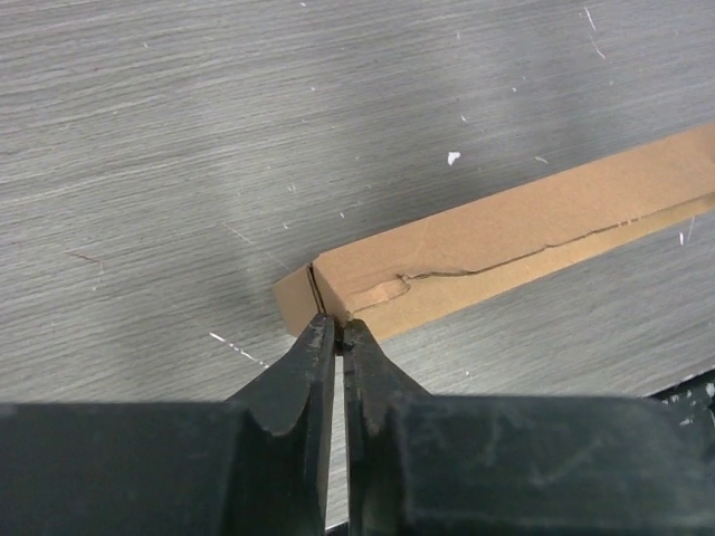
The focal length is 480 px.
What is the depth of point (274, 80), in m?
0.28
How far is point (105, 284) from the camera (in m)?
0.26
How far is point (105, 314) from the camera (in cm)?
25.6
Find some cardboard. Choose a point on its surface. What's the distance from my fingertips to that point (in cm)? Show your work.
Where the fingertips would meet: at (335, 329), depth ≈ 14.9 cm
Cardboard: at (394, 279), depth ≈ 15.2 cm
Forward = object depth - fingertip depth = 15.2 - 14.9 = 0.3 cm
Right of the fingertips ≈ 1.9 cm
Down from the fingertips ≈ -1.5 cm
Distance = √(forward² + right² + down²) = √(0.3² + 1.9² + (-1.5)²) = 2.4 cm
